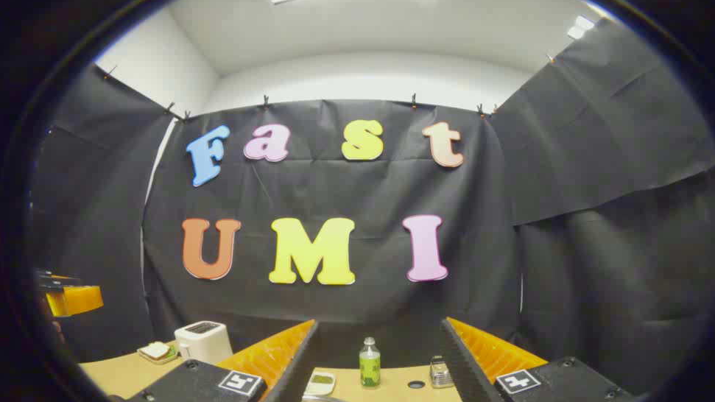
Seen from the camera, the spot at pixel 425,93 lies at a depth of 148.6 centimetres.
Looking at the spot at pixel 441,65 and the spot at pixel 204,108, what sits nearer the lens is the spot at pixel 204,108.
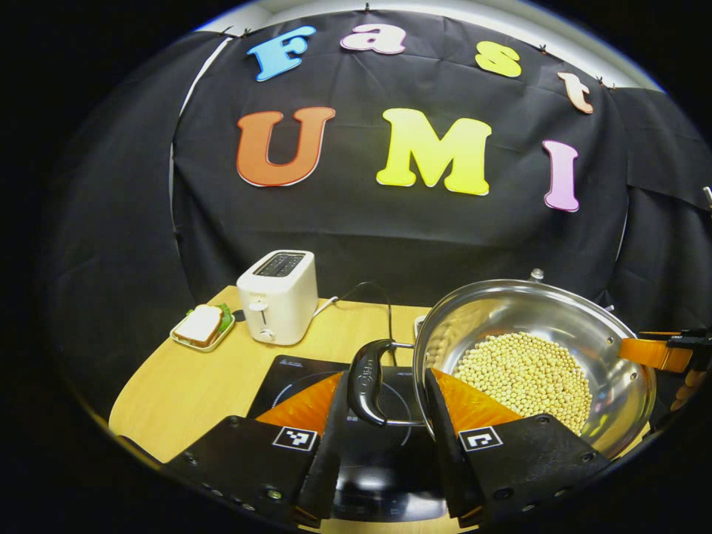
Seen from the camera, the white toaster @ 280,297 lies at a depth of 41.8 centimetres.
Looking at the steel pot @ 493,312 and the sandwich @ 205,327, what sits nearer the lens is the steel pot.
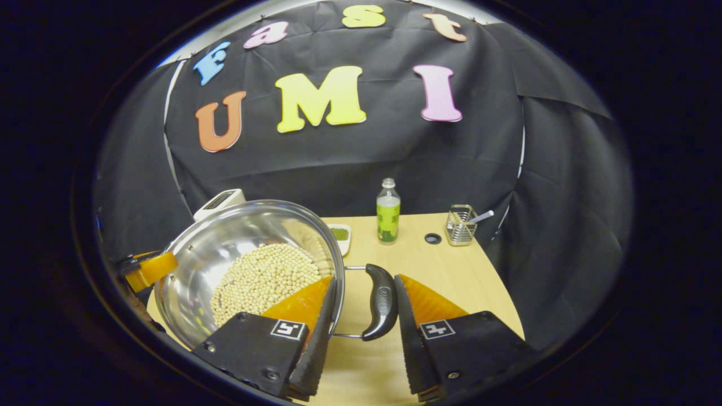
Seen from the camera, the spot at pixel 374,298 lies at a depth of 11.8 centimetres.
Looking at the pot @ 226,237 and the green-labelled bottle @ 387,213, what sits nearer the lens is the pot.
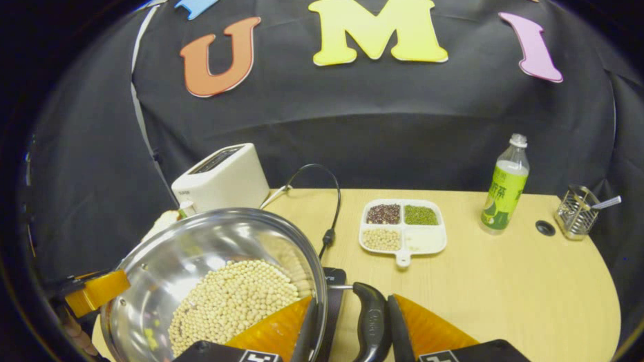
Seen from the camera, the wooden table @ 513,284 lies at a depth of 21.6 centimetres.
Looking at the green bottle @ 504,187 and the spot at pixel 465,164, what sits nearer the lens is the green bottle @ 504,187.
